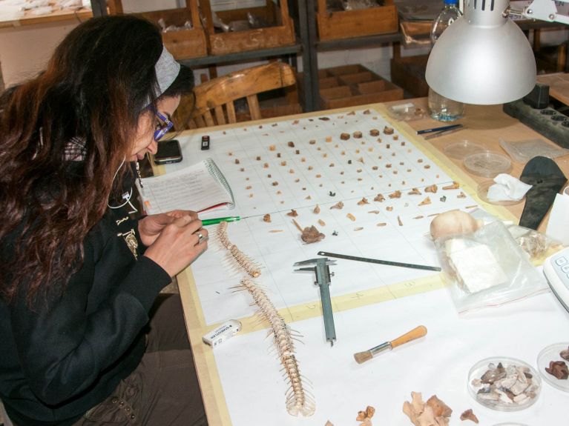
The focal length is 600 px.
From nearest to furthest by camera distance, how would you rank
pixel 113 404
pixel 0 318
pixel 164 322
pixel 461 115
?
pixel 0 318, pixel 113 404, pixel 164 322, pixel 461 115

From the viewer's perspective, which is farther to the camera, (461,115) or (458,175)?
(461,115)

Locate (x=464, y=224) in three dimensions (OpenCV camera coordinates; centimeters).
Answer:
(42, 3, 138)

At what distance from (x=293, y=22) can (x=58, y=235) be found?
87.5 inches

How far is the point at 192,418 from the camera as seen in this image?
1321 millimetres

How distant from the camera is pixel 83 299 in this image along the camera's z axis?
111 centimetres

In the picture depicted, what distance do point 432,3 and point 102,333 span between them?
8.59 ft

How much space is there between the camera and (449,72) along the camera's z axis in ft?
4.12

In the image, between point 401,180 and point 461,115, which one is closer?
point 401,180

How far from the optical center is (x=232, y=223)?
1.57m

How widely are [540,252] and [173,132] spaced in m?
1.30

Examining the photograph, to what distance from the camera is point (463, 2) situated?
1311 mm

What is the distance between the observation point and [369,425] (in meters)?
0.96

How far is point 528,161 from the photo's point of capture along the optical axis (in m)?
1.67

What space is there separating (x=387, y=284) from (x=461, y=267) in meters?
0.16

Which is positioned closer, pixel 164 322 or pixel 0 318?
pixel 0 318

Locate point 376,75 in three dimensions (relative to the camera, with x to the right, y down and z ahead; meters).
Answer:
(0.52, -0.77, 3.34)

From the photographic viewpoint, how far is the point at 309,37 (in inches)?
113

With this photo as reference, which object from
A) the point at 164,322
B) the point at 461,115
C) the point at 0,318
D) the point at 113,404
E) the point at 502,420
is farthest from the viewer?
the point at 461,115

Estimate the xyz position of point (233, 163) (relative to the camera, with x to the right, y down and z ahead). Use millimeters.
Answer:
(-164, -159, 1910)

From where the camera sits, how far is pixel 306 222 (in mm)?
1543

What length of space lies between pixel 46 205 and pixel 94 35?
13.5 inches

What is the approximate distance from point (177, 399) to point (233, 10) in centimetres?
229
